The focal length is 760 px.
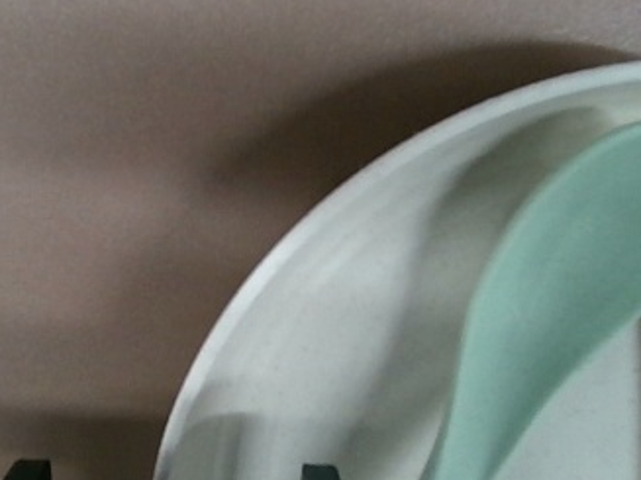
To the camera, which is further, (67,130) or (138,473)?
(138,473)

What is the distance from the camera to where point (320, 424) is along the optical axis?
0.576ft

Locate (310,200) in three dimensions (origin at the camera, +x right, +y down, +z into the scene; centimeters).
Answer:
(-0.2, -0.8, 16.2)

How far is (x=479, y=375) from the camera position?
0.533 feet

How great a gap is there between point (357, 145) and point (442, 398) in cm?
6.3

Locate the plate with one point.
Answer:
(373,296)

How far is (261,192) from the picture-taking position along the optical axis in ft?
0.522

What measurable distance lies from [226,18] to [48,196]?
5.1 centimetres

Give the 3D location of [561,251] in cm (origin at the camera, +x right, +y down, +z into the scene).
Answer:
(4.7, 0.2, 15.7)

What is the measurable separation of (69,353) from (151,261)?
0.093ft

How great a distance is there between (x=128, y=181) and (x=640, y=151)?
98 mm

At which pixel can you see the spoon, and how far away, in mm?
(569, 275), 159 mm

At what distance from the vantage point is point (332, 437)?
0.177 m

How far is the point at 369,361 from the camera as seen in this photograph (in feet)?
0.569

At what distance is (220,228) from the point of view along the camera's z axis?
0.160m

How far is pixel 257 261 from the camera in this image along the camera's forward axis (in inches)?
6.44

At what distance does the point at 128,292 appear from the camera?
16.0 cm

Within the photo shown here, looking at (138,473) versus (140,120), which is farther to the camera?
(138,473)
